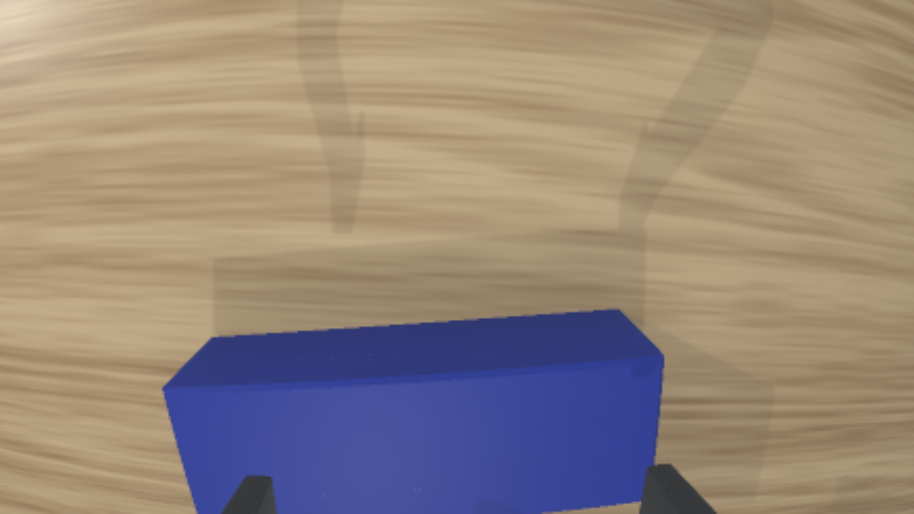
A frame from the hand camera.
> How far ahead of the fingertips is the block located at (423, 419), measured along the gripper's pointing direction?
36 mm
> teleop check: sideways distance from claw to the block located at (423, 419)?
left: 8 mm
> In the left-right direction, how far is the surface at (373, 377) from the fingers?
left: 21 mm
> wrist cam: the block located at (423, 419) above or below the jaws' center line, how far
up: 4 mm
